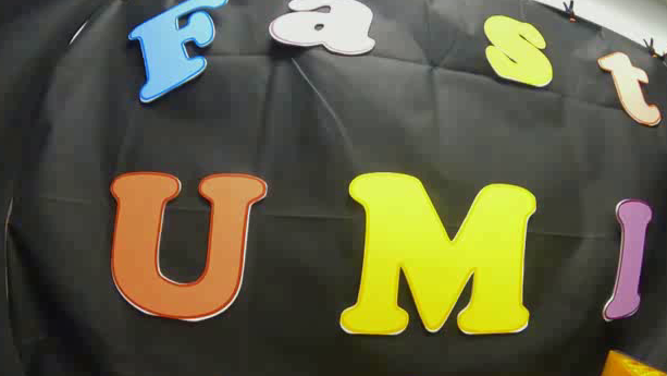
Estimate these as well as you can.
distance the point at (443, 192) to the point at (262, 211) (centimetres): 31.1
the point at (330, 91) observed depth (centimetres): 63.7
the point at (554, 264) → the point at (294, 343) length (centimetres): 49.8
the point at (262, 211) distance to camera (centimetres): 57.2
more distant: the point at (545, 46) or the point at (72, 296): point at (545, 46)
distance camera to the point at (294, 343) (centimetres): 51.4
